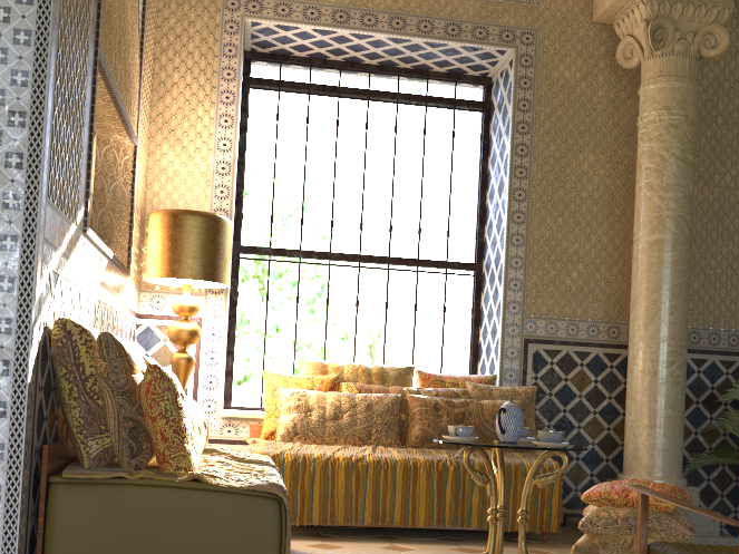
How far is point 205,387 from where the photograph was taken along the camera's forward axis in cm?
975

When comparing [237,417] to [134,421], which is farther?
[237,417]

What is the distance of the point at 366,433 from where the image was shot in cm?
910

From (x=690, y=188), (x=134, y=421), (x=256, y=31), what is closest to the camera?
(x=134, y=421)

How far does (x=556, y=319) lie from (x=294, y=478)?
11.3 ft

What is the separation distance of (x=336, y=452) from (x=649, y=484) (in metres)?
2.72

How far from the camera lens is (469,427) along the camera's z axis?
22.1ft

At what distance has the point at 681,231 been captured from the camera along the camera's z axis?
9604mm

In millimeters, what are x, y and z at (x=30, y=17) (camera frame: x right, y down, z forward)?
(-1620, -1235, 4936)

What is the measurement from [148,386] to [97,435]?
1.32 ft

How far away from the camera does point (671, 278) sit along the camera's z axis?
9.53 meters

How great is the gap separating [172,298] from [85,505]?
4.87 meters

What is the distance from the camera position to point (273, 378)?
942 centimetres

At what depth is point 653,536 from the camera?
775 centimetres

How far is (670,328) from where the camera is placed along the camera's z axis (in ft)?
31.1

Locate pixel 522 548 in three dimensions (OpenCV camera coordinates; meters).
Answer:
(1.06, 1.88, 6.68)

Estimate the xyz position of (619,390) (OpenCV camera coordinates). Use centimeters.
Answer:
(264, 120, 1029)

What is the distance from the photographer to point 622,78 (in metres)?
10.7

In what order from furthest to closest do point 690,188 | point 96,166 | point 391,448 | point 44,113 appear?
point 690,188 > point 391,448 > point 96,166 > point 44,113

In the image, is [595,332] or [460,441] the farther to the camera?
[595,332]

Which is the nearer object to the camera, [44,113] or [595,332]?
[44,113]

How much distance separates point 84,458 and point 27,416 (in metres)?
0.67

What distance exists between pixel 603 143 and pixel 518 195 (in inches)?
43.7
